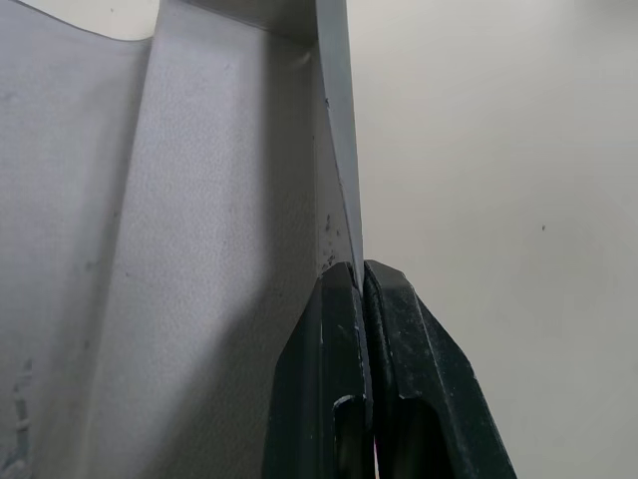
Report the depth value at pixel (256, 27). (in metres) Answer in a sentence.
The estimated depth of pixel (256, 27) from the camera is 0.140 m.
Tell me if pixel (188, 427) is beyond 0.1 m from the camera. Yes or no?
No.
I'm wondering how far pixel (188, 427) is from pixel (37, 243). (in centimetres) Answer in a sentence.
A string stretched from pixel (37, 243) to pixel (188, 427) would measure 6.0 cm.
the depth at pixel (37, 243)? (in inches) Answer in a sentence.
The estimated depth of pixel (37, 243) from the camera is 3.8 in.
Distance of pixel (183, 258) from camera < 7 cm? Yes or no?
No.
